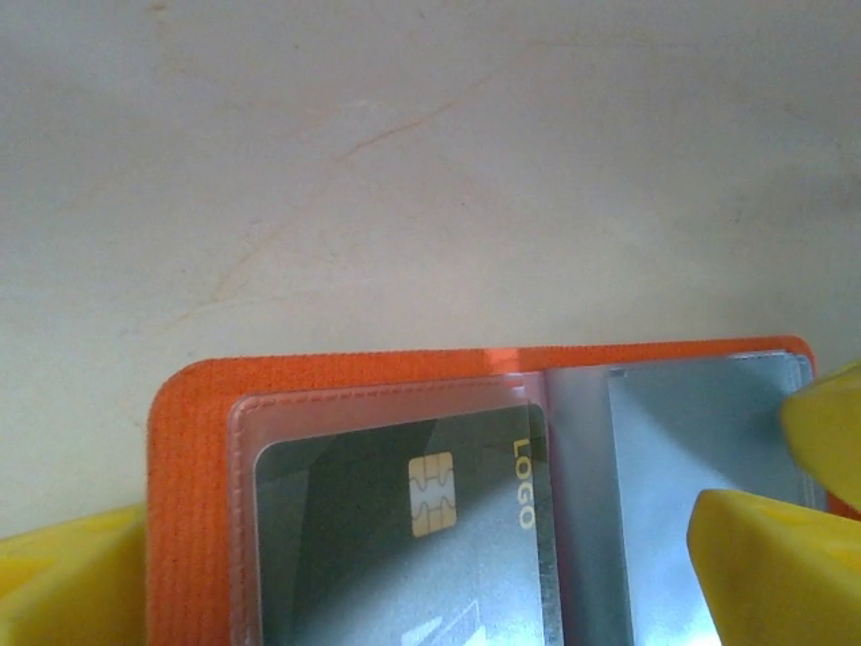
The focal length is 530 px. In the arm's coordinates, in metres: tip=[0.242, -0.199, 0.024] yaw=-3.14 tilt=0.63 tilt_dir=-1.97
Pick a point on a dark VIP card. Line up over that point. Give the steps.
Dark VIP card: pixel (405, 534)
Going straight down, the gripper lands at: (440, 519)
Gap right in the image ≈ -0.010 m
Gap up in the image ≈ 0.002 m
Image right, in the arm's axes = (cos(yaw), sin(yaw)) = (cos(-3.14), sin(-3.14)) = (-1.000, -0.002)
Image up, in the arm's axes = (-sin(yaw), cos(yaw)) = (0.002, -1.000)
Move = gap right × image right + gap up × image up = -0.010 × (-1.000, -0.002) + 0.002 × (0.002, -1.000) = (0.010, -0.002) m
New position = tip + move = (0.242, -0.199) + (0.010, -0.002) = (0.252, -0.201) m
Length of the move = √(0.010² + (-0.002)²) = 0.010 m
Lined up to begin with (within 0.02 m)? 0.010 < 0.02, so yes
